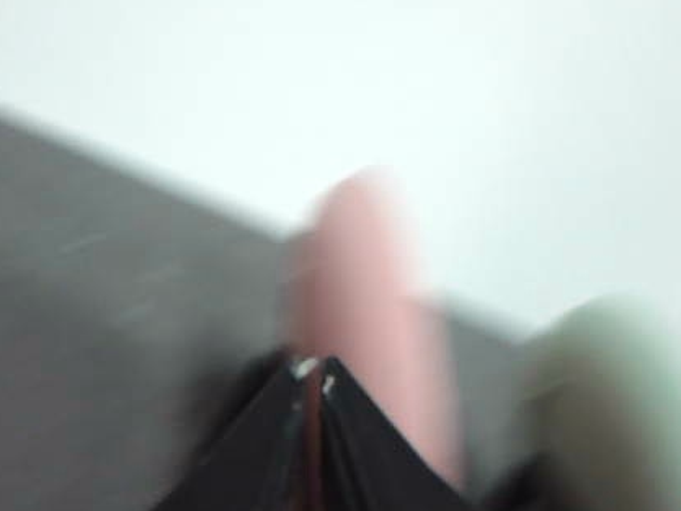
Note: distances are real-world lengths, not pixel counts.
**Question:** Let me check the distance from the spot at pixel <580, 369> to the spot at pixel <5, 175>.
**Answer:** 0.441 metres.

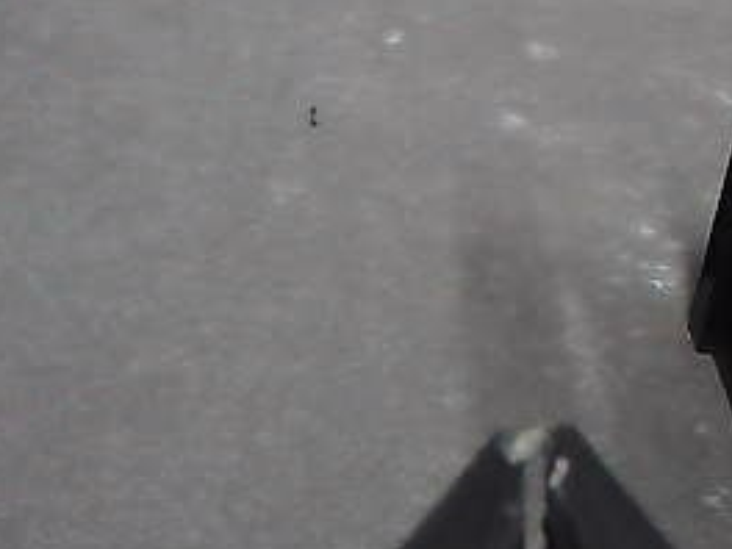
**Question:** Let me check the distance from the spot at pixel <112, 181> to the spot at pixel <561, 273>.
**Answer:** 0.148 metres.

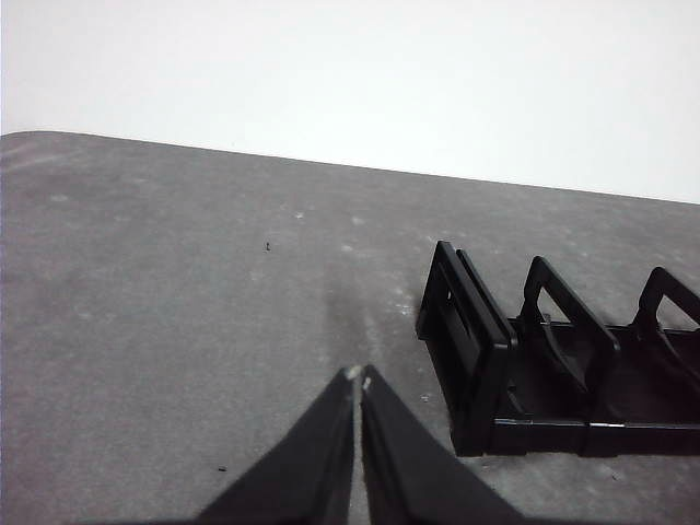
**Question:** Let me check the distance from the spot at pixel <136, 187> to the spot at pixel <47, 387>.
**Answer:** 0.316 metres.

